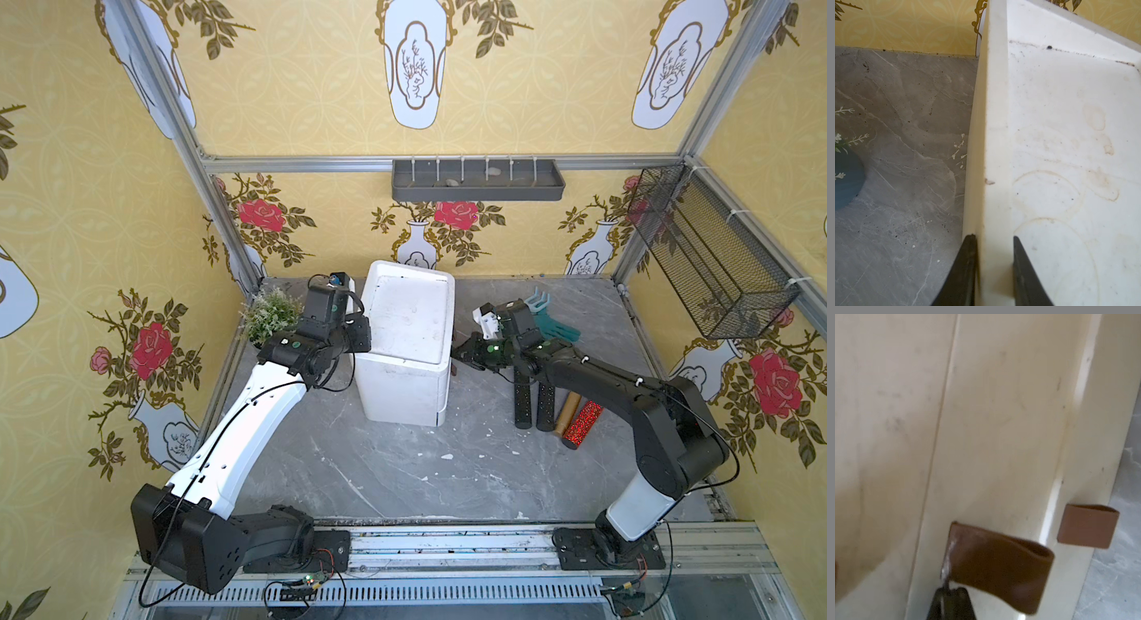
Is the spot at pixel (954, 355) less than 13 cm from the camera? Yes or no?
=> Yes
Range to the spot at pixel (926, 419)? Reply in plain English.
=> Approximately 7.1 cm.
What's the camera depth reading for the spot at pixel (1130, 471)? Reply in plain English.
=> Looks like 18.9 cm.
